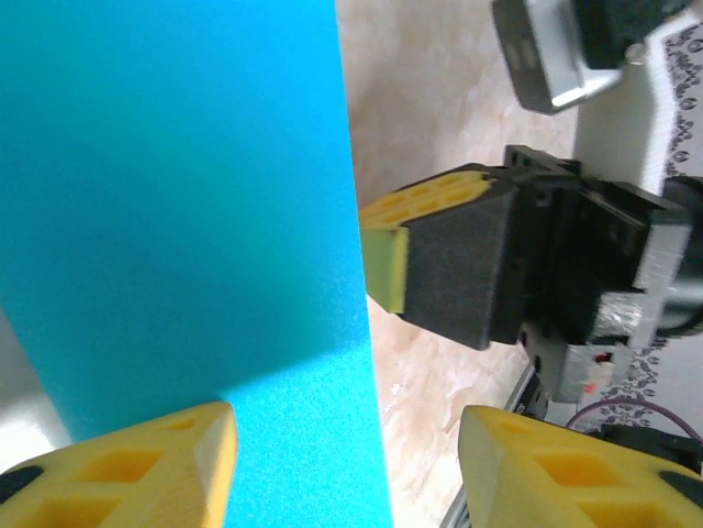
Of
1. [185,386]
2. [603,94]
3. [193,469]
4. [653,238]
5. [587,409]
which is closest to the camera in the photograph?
[193,469]

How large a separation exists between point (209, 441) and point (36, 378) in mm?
52

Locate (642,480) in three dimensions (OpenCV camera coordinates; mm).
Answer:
(43, 31, 62)

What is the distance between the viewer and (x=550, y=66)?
0.129m

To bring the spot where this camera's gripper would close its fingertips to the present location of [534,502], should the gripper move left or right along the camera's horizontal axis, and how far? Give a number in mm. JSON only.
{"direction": "right", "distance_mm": 26}

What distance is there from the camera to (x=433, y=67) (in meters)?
0.225

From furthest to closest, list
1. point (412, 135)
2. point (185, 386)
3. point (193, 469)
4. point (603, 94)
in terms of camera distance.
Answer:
point (412, 135) → point (603, 94) → point (185, 386) → point (193, 469)

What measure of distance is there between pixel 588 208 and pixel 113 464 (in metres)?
0.144

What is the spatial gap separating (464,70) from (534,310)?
0.164 m

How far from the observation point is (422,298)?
0.505 ft

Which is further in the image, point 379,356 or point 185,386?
point 379,356

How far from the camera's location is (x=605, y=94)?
0.461 ft

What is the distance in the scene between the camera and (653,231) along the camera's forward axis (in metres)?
0.113

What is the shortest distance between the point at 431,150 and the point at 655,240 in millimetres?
137

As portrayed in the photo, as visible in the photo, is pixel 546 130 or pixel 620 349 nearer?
pixel 620 349

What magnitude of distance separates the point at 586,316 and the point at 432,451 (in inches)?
7.42

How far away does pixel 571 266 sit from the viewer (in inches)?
5.45

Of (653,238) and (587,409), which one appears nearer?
(653,238)

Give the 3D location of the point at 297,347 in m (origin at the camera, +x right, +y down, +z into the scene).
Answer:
(-0.011, 0.018, 0.100)

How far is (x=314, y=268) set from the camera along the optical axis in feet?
0.319

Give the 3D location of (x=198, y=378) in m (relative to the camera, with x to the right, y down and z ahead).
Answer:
(-0.031, 0.024, 0.092)

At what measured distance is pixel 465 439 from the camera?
0.091 metres

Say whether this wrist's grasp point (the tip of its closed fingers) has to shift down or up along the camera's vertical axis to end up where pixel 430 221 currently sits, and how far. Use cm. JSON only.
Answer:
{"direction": "up", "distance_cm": 4.9}

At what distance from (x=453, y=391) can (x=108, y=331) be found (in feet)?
0.847

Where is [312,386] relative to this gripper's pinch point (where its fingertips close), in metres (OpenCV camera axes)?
(-0.009, -0.005, 0.011)

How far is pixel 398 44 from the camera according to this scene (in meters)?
0.197

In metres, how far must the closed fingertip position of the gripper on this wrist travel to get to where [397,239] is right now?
0.069
